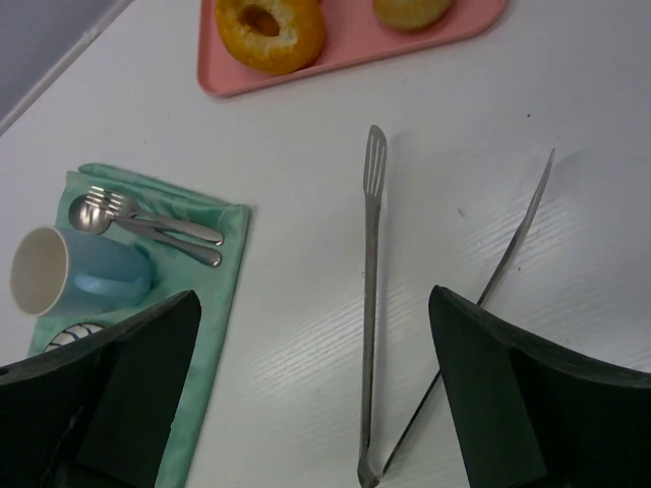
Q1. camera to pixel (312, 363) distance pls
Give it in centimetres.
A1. 33.9 centimetres from the camera.

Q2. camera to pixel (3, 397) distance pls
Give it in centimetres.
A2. 6.1 centimetres from the camera.

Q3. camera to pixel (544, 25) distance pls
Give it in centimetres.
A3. 29.6 centimetres from the camera.

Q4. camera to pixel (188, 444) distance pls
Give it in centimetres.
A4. 37.2 centimetres from the camera.

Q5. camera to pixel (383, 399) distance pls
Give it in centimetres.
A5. 31.0 centimetres from the camera.

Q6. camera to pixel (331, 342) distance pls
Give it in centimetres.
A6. 33.4 centimetres from the camera.

